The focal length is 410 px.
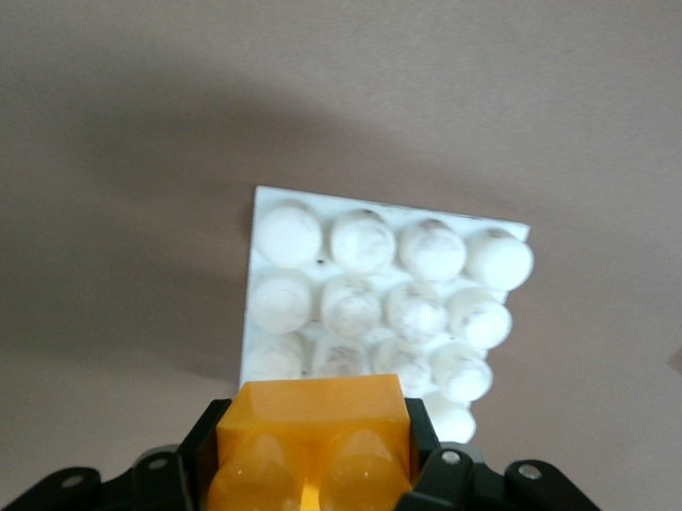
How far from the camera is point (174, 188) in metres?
0.179

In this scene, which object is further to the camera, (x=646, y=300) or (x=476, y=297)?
(x=646, y=300)

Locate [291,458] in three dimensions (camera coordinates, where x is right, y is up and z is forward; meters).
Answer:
(-0.016, -0.060, 0.123)

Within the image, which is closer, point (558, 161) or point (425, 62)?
point (425, 62)

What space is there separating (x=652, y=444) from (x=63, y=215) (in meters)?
0.361

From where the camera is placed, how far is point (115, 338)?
0.204 metres

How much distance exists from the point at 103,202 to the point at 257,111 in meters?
0.078

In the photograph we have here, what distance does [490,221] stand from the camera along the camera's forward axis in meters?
0.192

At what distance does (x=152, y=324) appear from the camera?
0.665 ft

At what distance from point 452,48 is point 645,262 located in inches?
5.90

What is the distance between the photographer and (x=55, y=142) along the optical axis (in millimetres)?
168

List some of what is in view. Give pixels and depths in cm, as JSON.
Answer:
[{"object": "yellow block", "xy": [313, 410], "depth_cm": 13.9}]

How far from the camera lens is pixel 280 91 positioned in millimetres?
168

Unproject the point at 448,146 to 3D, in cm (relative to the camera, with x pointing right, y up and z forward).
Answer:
(4.6, 5.0, 18.2)

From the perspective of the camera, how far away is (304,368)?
0.192 metres

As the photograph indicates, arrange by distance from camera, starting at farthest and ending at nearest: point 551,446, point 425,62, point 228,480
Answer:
point 551,446 > point 425,62 > point 228,480

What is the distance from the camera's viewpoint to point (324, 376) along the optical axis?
189 millimetres

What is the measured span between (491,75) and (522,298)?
11.1 centimetres
